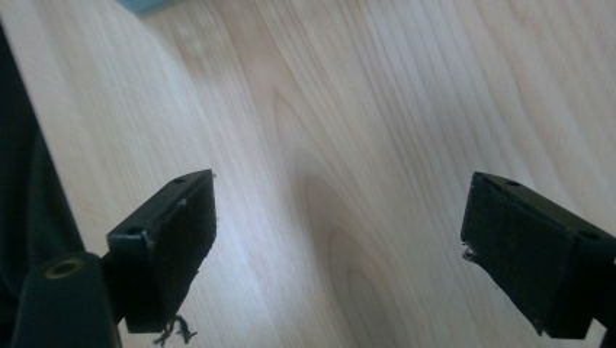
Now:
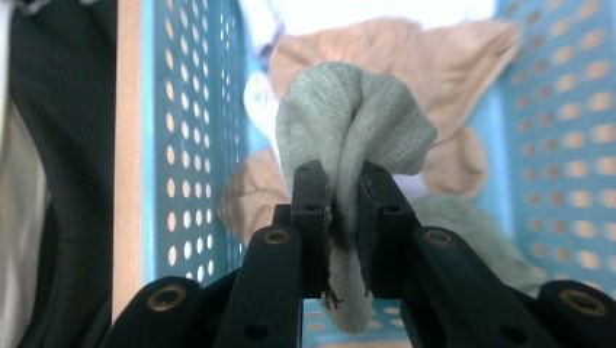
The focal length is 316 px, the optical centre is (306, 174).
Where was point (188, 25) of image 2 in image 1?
out of view
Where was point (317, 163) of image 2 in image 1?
moved
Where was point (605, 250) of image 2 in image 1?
out of view
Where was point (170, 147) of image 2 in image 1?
out of view
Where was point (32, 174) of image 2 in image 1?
out of view
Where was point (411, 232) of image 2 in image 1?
on the gripper
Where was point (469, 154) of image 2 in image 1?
out of view
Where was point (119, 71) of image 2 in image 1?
out of view
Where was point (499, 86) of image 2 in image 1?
out of view
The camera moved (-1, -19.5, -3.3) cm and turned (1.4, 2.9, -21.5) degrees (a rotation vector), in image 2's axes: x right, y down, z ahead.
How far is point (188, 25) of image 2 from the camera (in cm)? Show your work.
Same point in image 1: out of view, so can't triangulate
Estimated depth ≈ 16.9 cm
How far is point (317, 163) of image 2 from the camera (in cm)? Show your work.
Same point in image 1: it moved, so can't triangulate
Estimated depth ≈ 10.8 cm
